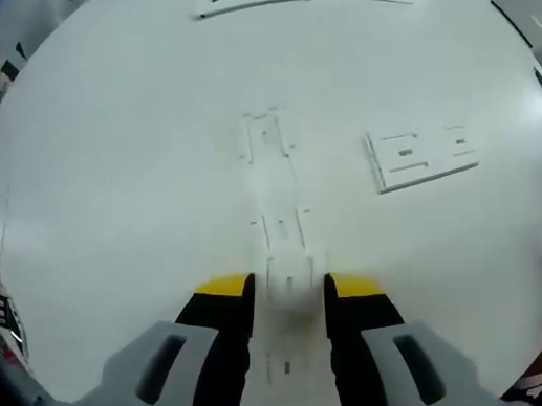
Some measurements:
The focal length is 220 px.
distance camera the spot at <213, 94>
The depth is 0.161m.
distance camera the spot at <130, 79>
The depth is 0.186m.
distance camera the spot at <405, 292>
The depth is 0.115m.
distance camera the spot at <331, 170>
The depth is 0.136m.
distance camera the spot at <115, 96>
The depth is 0.184m.
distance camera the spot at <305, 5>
The depth is 0.171m.
